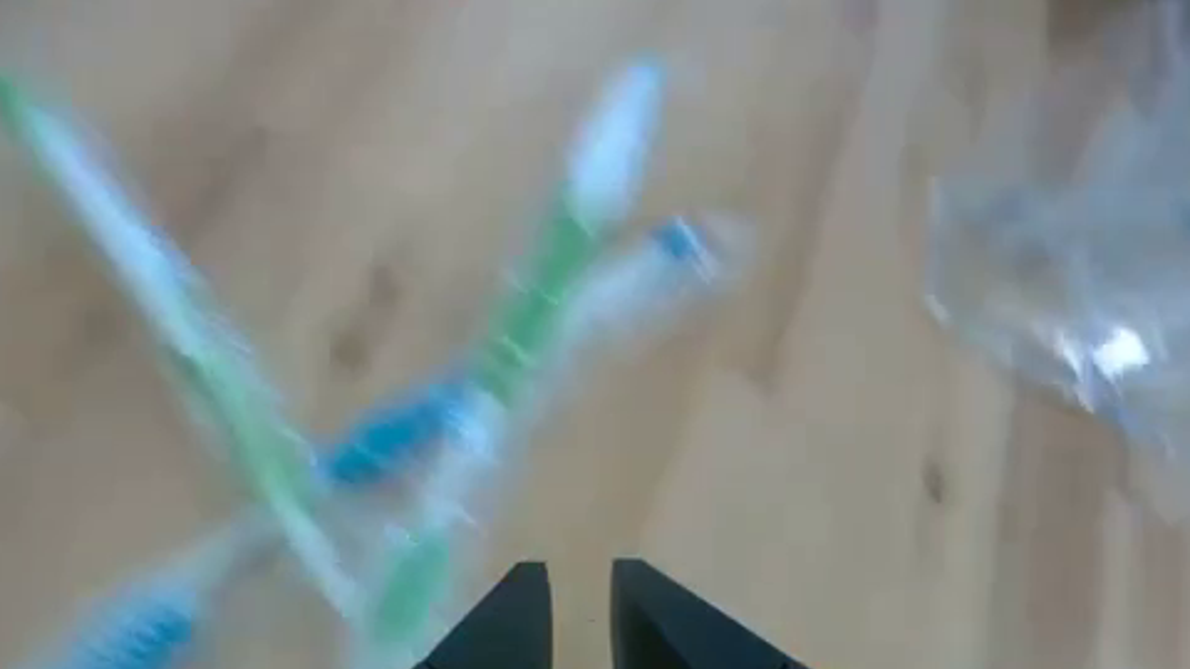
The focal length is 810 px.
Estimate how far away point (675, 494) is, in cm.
19.4
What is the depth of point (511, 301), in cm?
18.8
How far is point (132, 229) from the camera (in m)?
0.16
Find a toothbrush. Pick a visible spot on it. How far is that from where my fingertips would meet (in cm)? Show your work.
Where the fingertips would meet: pixel (587, 581), depth ≈ 11.0 cm
Toothbrush: pixel (219, 382), depth ≈ 15.7 cm
Forward = object depth - fingertip depth = 15.7 - 11.0 = 4.7 cm
Right of the fingertips ≈ -6.8 cm
Down from the fingertips ≈ -3.1 cm
Straight-line distance = √(forward² + right² + down²) = √(4.7² + (-6.8)² + (-3.1)²) = 8.8 cm
